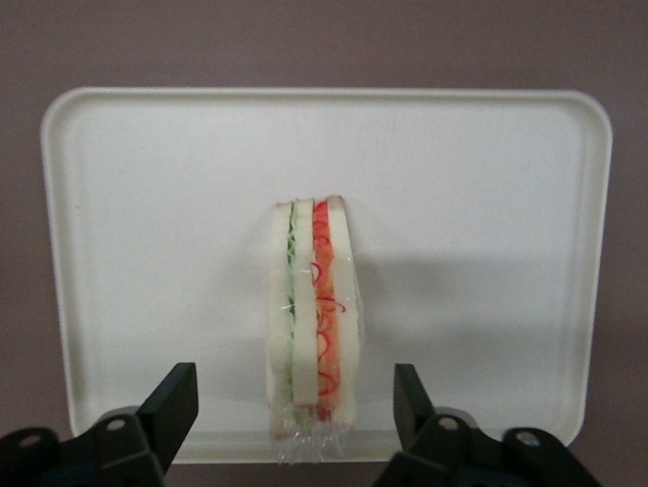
Seen from the camera, the tray @ [151, 202] lies at a depth of 275 mm.
From the look of it, the spot at [128, 170] is 271 mm from the camera.
Seen from the camera, the spot at [337, 351] lies at a depth of 209 mm.
The depth at the spot at [402, 467] is 85 mm.
